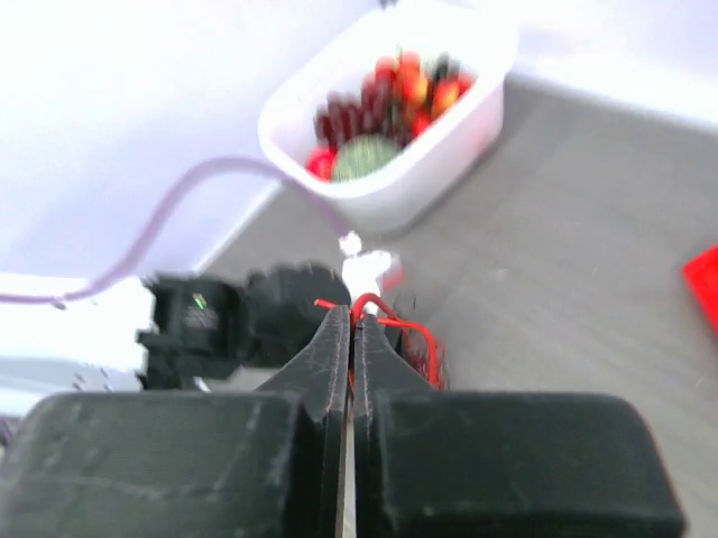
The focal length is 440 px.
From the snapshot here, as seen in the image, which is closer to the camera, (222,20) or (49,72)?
(49,72)

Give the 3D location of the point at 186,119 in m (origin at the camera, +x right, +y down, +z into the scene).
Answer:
(-0.279, -0.240, 0.701)

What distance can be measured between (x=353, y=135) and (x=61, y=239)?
468 mm

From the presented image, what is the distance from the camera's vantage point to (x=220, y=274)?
743 millimetres

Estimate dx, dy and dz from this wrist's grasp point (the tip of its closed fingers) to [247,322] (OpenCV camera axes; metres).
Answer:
(-0.093, 0.027, 0.222)

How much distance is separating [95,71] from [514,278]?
62.1 cm

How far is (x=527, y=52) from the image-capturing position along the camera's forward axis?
72.7 cm

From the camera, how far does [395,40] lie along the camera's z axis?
2.346 ft

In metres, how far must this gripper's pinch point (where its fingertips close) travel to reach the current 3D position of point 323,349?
0.04

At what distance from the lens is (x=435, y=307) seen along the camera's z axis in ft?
1.89

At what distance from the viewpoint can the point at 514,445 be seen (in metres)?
0.03

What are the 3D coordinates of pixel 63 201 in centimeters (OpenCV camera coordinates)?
(-43.4, -9.8, 63.5)

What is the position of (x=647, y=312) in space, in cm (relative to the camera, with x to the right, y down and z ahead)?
(32.0, 4.9, 48.5)

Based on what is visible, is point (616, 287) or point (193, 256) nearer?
point (616, 287)

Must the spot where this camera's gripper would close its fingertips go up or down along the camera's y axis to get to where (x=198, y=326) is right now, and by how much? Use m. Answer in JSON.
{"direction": "down", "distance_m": 0.029}

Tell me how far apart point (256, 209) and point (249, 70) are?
23.4cm

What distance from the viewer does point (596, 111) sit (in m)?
0.65

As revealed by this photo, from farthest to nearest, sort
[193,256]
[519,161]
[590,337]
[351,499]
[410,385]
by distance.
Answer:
[193,256] > [519,161] > [590,337] > [351,499] > [410,385]

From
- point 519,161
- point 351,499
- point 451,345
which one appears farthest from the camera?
point 519,161

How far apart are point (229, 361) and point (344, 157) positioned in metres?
0.35

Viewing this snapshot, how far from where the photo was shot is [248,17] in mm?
691

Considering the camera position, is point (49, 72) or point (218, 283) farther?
point (49, 72)

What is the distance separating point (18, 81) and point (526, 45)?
0.73 metres

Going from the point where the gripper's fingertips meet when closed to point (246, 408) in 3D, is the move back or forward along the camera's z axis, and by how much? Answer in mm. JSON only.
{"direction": "back", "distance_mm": 115}

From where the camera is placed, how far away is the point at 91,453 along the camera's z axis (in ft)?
0.10

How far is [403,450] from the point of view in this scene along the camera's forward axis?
0.03 m

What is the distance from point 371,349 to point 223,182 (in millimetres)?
759
